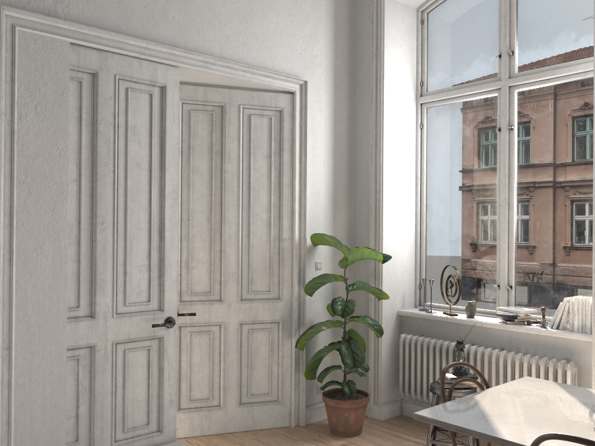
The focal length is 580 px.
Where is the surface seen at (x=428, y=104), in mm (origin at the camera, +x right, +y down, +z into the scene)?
(1208, -1087, 5348)

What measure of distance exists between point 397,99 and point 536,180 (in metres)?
1.42

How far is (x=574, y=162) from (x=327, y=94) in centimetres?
211

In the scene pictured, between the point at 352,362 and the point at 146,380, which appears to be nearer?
the point at 146,380

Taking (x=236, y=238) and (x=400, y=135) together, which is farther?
(x=400, y=135)

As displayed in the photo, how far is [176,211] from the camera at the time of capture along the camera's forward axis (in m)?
4.20

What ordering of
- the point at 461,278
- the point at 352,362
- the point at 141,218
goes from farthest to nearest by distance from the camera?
the point at 461,278
the point at 352,362
the point at 141,218

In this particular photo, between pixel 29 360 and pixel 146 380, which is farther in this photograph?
pixel 146 380

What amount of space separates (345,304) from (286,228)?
804 mm

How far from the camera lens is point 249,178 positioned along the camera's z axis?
482cm

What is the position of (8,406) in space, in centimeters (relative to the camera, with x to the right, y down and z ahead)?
(-169, 108, 344)

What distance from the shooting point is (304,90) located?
16.3 ft

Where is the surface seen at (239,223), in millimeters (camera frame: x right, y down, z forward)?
(-471, 0, 4762)

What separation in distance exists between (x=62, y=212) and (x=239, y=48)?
1866 mm

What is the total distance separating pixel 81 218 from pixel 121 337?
84 centimetres

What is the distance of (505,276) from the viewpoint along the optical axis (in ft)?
15.4

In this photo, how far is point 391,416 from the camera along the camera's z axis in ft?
16.8

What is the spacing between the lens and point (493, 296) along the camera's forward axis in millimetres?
4838

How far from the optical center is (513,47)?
4724 millimetres

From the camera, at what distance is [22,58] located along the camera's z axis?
3.51 m

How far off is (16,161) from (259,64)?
2.02 meters

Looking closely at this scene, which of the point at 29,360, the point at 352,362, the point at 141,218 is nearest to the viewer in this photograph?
the point at 29,360

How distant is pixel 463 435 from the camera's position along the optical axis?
4.68m
